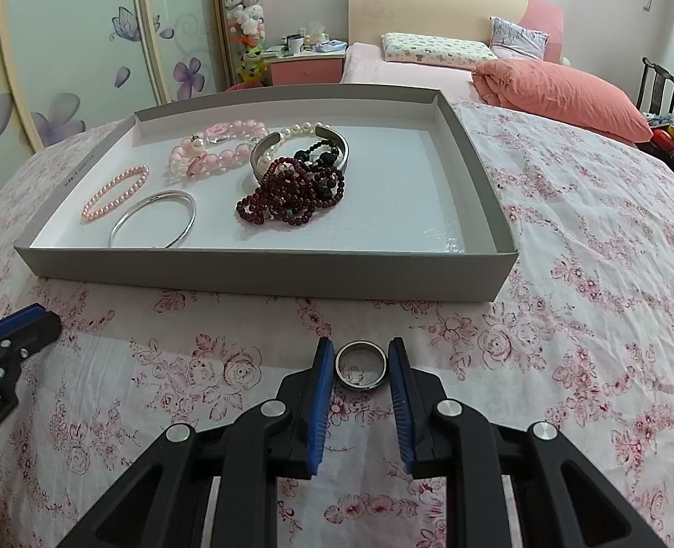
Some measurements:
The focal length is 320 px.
Input: whats closer to the camera the surface at [168, 350] or the surface at [543, 429]
Return JSON.
Output: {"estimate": "surface at [543, 429]"}
Input: I'm wondering how far the surface at [122, 337] is from the surface at [569, 269]. (in cm) Return JSON.
Output: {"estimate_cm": 25}
Input: Depth comparison between the surface at [148, 80] and the surface at [249, 305]: which is farther? Return JSON.
Output: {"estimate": "surface at [148, 80]"}
Input: Is the surface at [569, 269] or is the surface at [355, 13] the farther one from the camera? Return JSON.
Output: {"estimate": "surface at [355, 13]"}
Input: what depth is the surface at [122, 337] at
(in cm) Return JSON.
Output: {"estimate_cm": 14}
Input: Not the pixel distance, the real one: how far is the surface at [168, 350] from the surface at [543, 429]? (in cm) Return JSON.
Output: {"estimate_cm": 15}
Input: Report the point-to-point distance between the surface at [148, 80] and the surface at [249, 305]. (in cm) Return JSON.
Output: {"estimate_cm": 160}
